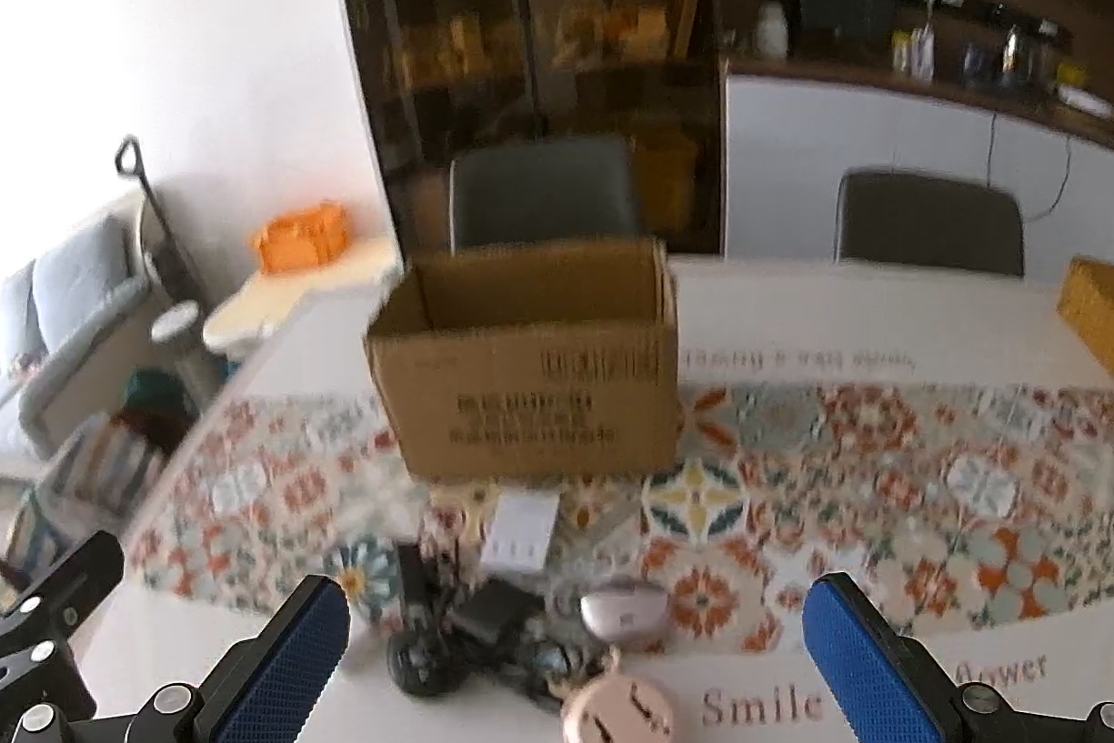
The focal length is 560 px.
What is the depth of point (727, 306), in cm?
67.0
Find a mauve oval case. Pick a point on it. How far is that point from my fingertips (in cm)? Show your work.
Where the fingertips would meet: at (580, 575), depth ≈ 12.9 cm
Mauve oval case: at (621, 611), depth ≈ 34.7 cm
Ahead = object depth - fingertip depth = 34.7 - 12.9 = 21.8 cm
Right of the fingertips ≈ 2.8 cm
Down from the fingertips ≈ 8.6 cm
Straight-line distance = sqrt(ahead^2 + right^2 + down^2) = sqrt(21.8^2 + 2.8^2 + 8.6^2) = 23.6 cm
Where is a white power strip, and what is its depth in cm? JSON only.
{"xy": [520, 535], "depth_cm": 41.8}
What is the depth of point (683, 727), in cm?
30.7
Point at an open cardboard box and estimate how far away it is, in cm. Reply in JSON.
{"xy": [530, 367], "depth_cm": 39.5}
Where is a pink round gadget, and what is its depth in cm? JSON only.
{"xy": [618, 722], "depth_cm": 28.4}
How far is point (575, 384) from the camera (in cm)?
40.1
